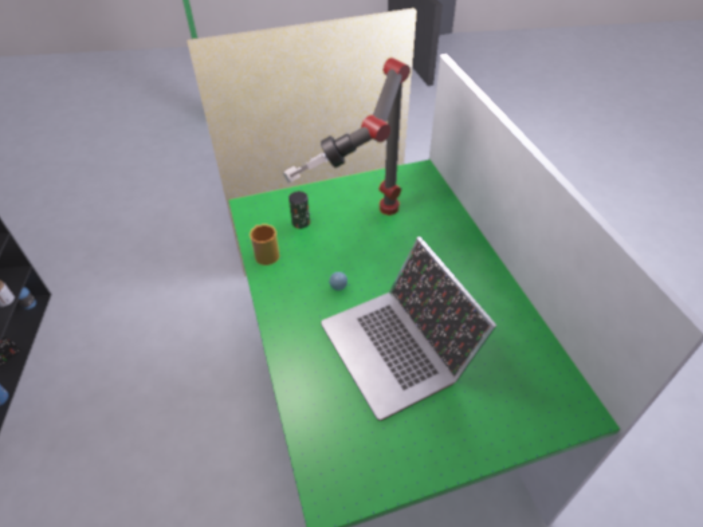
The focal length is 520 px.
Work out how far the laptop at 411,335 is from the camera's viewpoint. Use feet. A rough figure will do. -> 5
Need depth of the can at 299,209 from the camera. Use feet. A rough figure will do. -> 6
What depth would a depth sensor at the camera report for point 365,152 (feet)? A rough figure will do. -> 8
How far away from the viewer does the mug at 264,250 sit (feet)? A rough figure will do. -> 5
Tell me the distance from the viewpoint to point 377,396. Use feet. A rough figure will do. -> 4
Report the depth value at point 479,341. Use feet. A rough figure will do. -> 4
